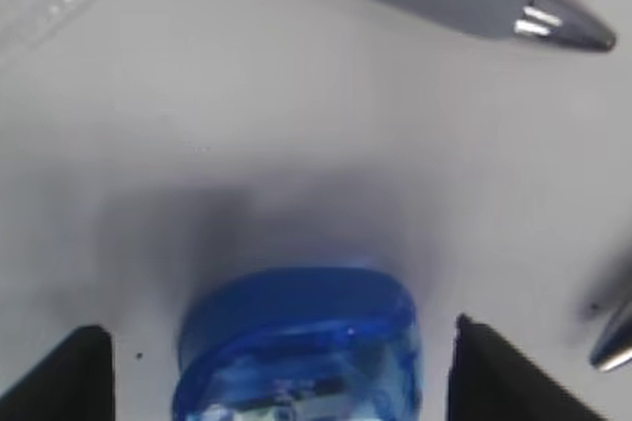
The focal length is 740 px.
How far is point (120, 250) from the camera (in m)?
0.123
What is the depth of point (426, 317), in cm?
13.0
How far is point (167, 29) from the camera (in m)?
0.108
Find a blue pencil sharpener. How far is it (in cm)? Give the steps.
Position in the image: (296, 397)
Edge pixels: (179, 383), (420, 383)
Apparent span = 420 - 179 = 241 px
True span ≈ 3.8 cm
Distance from the camera = focal length × true span / apparent span = 740 × 3.8 / 241 = 11.7 cm
